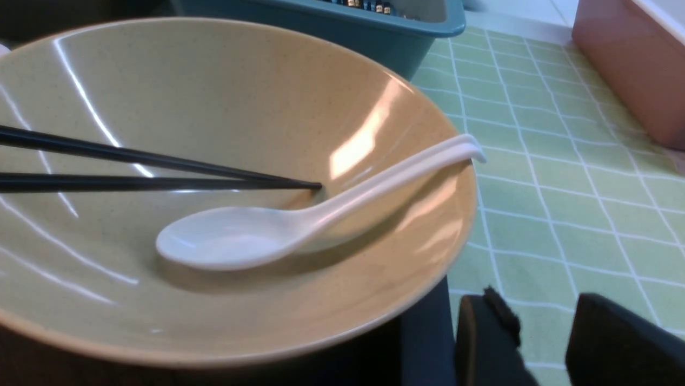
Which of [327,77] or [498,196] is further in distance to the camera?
[498,196]

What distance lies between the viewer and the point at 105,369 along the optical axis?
0.664 ft

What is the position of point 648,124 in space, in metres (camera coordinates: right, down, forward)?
(0.261, -0.058, 0.416)

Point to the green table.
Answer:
(565,186)

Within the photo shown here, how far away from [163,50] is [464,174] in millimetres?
172

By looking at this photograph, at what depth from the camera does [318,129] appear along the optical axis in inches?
10.67

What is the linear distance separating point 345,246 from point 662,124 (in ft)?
1.05

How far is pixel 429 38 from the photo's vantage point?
31.9 cm

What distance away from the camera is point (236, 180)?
0.26 meters

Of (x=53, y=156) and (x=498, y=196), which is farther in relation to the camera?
(x=498, y=196)

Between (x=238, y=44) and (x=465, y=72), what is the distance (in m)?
0.25

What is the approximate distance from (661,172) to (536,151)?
0.10 meters

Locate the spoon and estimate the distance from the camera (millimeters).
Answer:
(240,241), 239 millimeters

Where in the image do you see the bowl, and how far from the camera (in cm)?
(240, 94), 27.4 cm

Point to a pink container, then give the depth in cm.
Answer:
(624, 68), 43.9 cm

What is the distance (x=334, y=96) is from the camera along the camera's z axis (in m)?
0.27

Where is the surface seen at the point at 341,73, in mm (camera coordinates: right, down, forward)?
(0, -64, 264)

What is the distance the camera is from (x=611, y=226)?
320 millimetres

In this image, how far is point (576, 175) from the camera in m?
0.36

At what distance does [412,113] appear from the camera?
236 millimetres

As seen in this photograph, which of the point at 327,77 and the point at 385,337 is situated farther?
the point at 327,77
